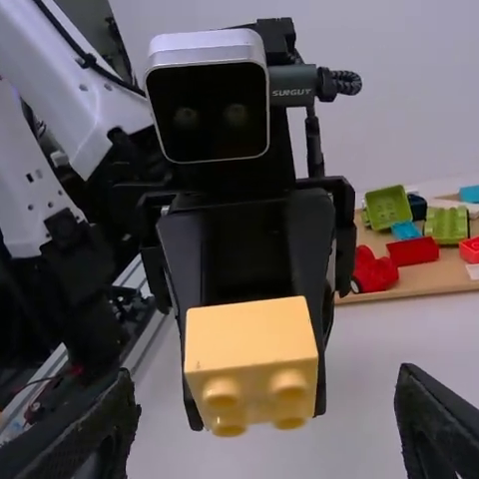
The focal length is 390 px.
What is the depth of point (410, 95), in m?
0.734
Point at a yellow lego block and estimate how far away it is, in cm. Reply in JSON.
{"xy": [251, 361], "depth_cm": 9.3}
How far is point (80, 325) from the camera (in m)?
0.416
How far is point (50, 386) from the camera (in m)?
0.429
